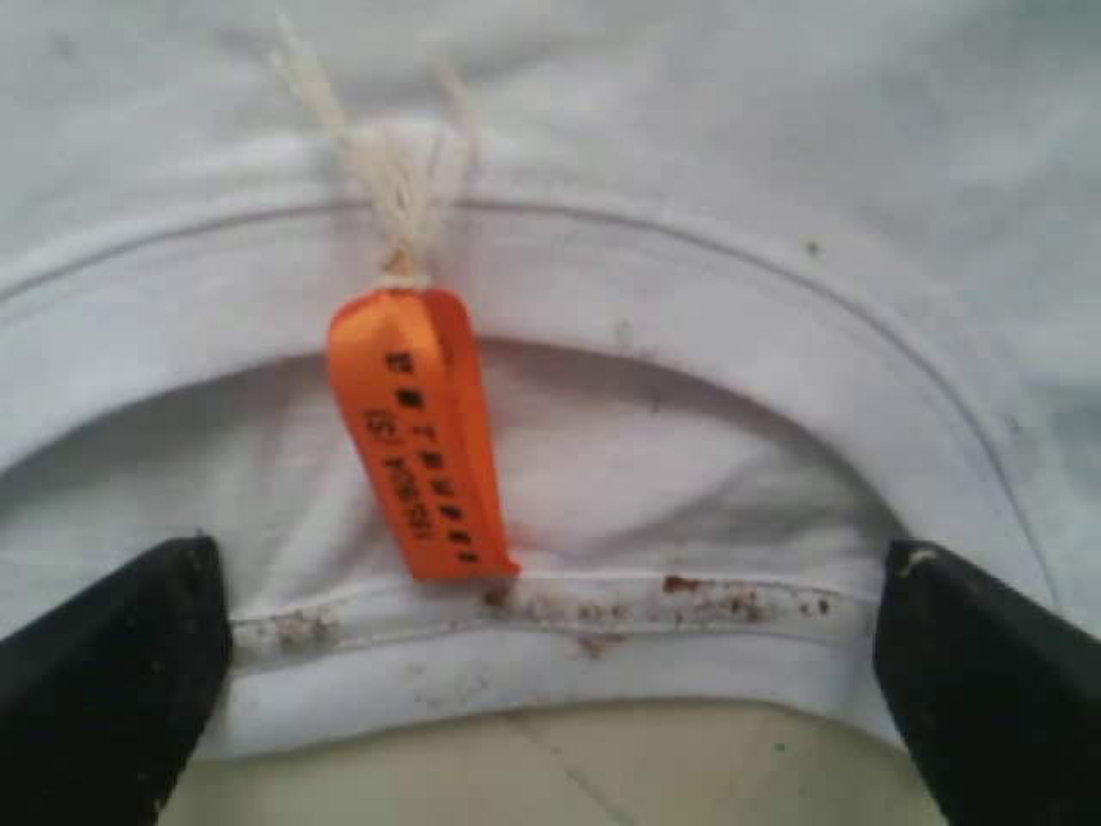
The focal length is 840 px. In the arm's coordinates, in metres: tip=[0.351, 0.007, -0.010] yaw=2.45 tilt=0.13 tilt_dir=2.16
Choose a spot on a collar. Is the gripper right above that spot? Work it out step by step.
Collar: at (688, 606)
Going straight down, the gripper lands at: (548, 553)
Offset right in the image ≈ 0.024 m
Offset up in the image ≈ -0.013 m
Image right, in the arm's axes = (cos(yaw), sin(yaw)) = (cos(2.45), sin(2.45)) = (-0.770, 0.638)
Image up, in the arm's axes = (-sin(yaw), cos(yaw)) = (-0.638, -0.770)
Move = offset right × image right + offset up × image up = 0.024 × (-0.770, 0.638) + (-0.013) × (-0.638, -0.770) = (-0.010, 0.025) m
New position = tip + move = (0.351, 0.007) + (-0.010, 0.025) = (0.341, 0.032) m
Length of the move = √((-0.010)² + 0.025²) = 0.027 m
Lined up (within 0.02 m)? 0.027 ≥ 0.02, so no
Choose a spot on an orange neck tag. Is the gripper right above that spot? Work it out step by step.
Orange neck tag: at (422, 431)
Going straight down, the gripper lands at: (548, 553)
Offset right in the image ≈ -0.017 m
Offset up in the image ≈ 0.030 m
Image right, in the arm's axes = (cos(yaw), sin(yaw)) = (cos(2.45), sin(2.45)) = (-0.770, 0.638)
Image up, in the arm's axes = (-sin(yaw), cos(yaw)) = (-0.638, -0.770)
Move = offset right × image right + offset up × image up = -0.017 × (-0.770, 0.638) + 0.030 × (-0.638, -0.770) = (-0.006, -0.034) m
New position = tip + move = (0.351, 0.007) + (-0.006, -0.034) = (0.345, -0.027) m
Length of the move = √((-0.006)² + (-0.034)²) = 0.035 m
Lined up (within 0.02 m)? 0.035 ≥ 0.02, so no
